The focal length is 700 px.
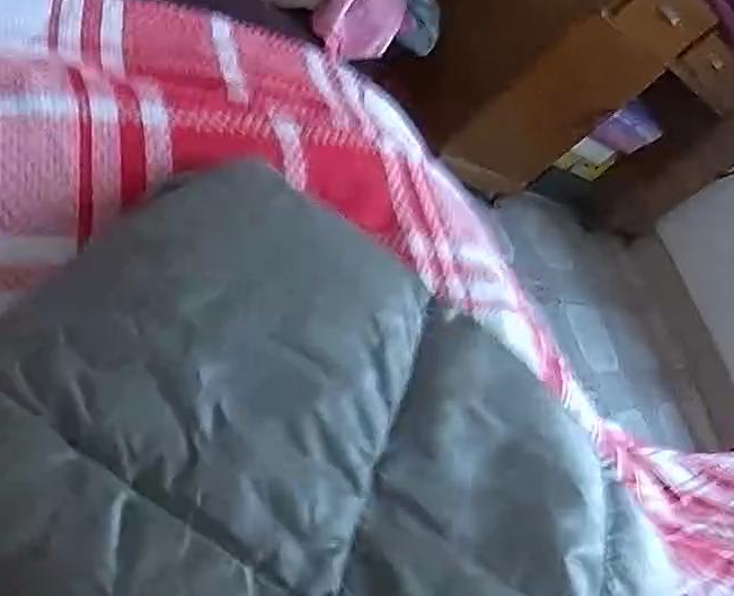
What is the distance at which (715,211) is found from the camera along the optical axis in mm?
2096

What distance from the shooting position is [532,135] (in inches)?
57.70

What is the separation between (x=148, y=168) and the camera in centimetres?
16.2

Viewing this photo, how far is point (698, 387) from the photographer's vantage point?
204.0 centimetres

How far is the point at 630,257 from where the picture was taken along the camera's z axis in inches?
84.72

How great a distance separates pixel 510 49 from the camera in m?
1.315

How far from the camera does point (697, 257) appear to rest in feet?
7.046

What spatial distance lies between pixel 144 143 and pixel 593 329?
1.637 meters

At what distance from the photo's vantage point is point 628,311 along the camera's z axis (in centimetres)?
189.7

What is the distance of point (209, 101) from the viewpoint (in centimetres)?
18.9

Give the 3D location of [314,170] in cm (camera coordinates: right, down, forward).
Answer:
(-1.4, -3.7, 20.0)

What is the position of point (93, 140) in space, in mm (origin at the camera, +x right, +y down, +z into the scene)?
(-64, -40, 156)

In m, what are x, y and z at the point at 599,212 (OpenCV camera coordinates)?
(0.716, -0.280, 2.043)
